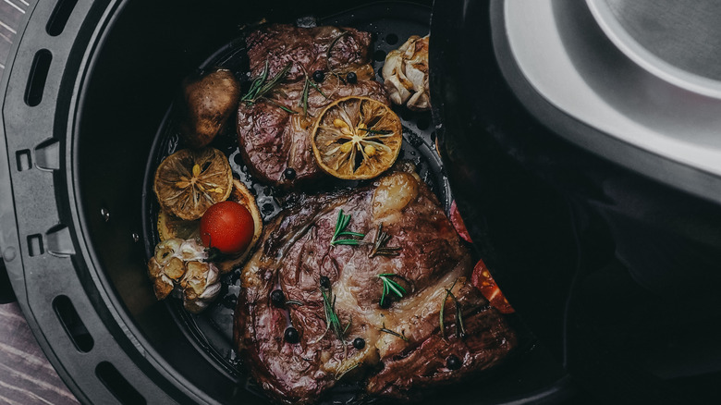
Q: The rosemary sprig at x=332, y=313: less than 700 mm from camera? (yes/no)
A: Yes
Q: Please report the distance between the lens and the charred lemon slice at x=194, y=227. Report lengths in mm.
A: 398 mm
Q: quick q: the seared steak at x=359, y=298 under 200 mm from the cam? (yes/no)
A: No
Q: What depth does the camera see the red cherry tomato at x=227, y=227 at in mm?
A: 370 mm
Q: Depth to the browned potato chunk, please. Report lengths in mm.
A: 381 mm
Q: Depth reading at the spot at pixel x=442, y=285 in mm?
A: 373 mm
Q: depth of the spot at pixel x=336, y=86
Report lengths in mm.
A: 394 mm
